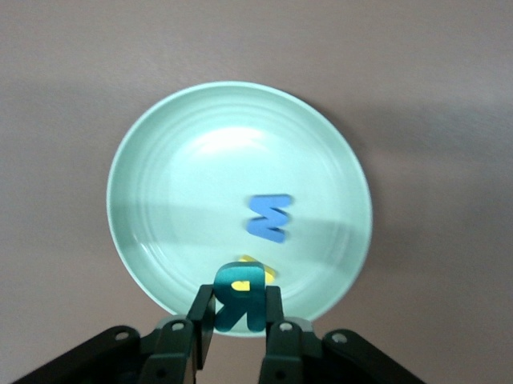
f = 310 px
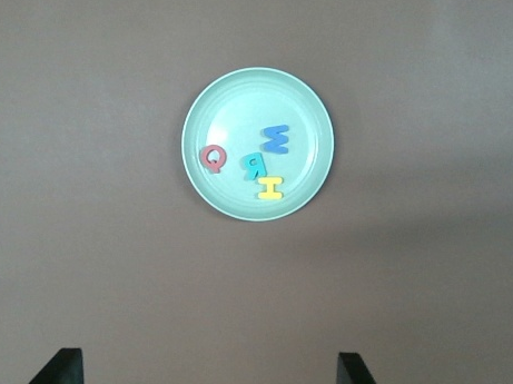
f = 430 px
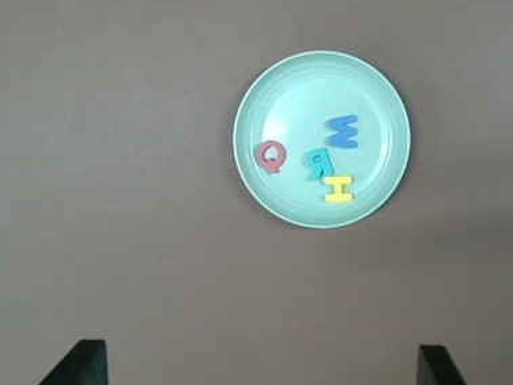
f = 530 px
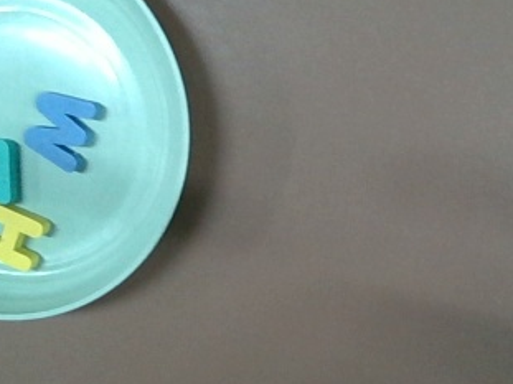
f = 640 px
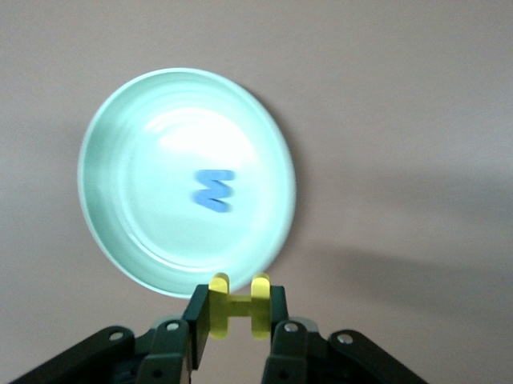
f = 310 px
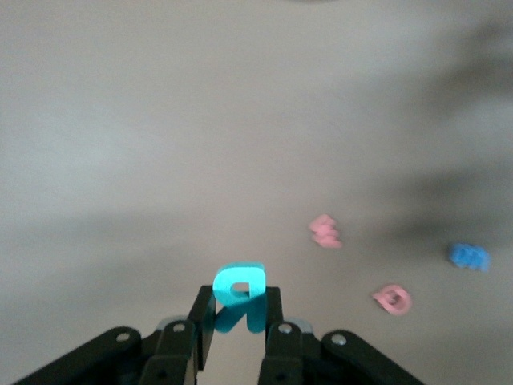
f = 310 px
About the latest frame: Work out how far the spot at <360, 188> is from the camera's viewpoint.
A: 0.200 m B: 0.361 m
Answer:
B
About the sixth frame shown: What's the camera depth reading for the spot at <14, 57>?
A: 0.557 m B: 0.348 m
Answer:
B
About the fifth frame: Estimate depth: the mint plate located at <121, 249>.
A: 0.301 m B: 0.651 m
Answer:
A
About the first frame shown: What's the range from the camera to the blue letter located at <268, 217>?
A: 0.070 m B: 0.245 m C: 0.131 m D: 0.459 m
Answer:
B
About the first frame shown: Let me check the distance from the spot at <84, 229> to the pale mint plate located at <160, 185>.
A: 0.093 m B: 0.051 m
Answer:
A
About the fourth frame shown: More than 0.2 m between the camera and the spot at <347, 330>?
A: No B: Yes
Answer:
B
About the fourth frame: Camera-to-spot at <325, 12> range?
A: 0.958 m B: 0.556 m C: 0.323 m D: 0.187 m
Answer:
C
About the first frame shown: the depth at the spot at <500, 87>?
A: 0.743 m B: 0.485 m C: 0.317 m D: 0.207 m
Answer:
D
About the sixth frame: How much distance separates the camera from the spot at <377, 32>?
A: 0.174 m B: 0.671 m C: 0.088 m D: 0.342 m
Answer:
D
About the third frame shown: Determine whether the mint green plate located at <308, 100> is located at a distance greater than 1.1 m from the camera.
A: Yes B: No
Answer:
B
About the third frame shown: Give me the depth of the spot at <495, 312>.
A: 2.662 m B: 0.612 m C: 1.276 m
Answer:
B
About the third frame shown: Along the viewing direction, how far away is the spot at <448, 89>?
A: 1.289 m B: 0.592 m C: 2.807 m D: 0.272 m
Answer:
B
